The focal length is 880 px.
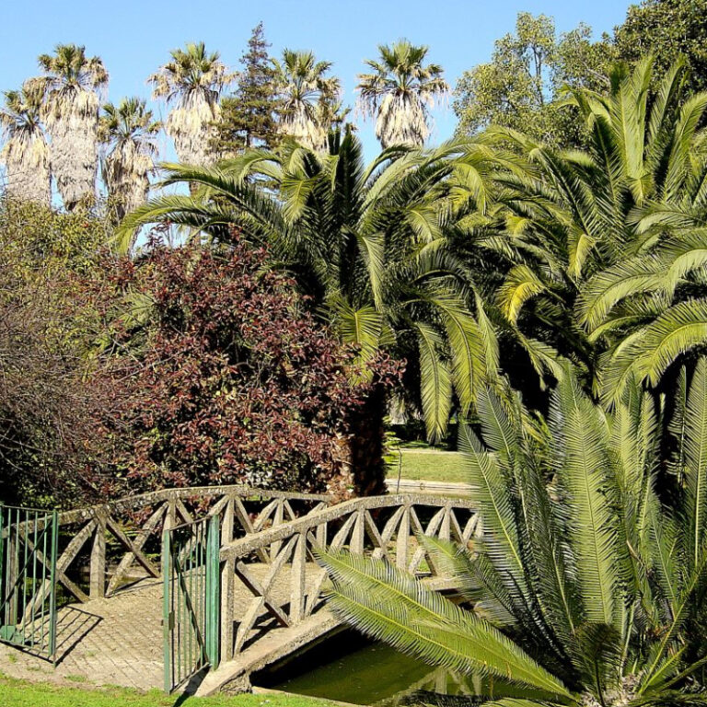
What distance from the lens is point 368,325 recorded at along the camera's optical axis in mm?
13492

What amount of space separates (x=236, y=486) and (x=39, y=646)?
388cm

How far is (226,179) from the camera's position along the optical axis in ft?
46.1

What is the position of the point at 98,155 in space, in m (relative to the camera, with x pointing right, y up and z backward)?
(-10.42, 8.09, -35.94)

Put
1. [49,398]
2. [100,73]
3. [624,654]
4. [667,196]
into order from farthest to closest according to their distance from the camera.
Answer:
1. [100,73]
2. [667,196]
3. [49,398]
4. [624,654]

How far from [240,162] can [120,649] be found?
368 inches

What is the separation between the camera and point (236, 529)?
14.1 metres

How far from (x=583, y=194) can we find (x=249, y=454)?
25.0ft

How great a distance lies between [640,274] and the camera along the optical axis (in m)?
13.2

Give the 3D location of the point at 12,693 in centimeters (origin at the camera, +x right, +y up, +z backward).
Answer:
(-261, -260, -673)

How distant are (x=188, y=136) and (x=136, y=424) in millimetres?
25793

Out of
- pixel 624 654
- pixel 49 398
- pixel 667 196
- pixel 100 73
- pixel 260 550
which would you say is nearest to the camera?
pixel 624 654

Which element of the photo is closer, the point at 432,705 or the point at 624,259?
the point at 432,705

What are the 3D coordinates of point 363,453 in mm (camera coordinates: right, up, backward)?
(170, -1760, -15523)

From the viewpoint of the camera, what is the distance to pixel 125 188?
3678 centimetres

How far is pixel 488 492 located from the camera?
713cm

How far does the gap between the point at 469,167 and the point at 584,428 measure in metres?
8.16

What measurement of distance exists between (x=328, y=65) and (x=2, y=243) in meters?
28.0

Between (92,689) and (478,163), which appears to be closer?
(92,689)

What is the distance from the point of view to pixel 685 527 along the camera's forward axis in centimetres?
684

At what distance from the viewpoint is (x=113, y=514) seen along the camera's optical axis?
1014 centimetres

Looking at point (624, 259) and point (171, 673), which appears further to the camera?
point (624, 259)

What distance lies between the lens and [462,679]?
9.88 metres
